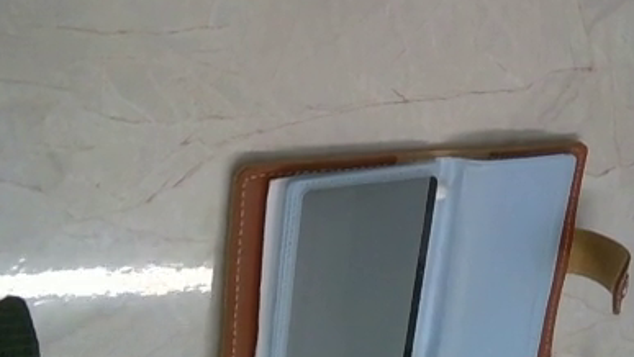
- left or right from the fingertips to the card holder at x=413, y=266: Right.
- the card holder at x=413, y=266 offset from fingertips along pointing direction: 0.105 m.
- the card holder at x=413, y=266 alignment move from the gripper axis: Right: 0.023 m; down: 0.079 m.
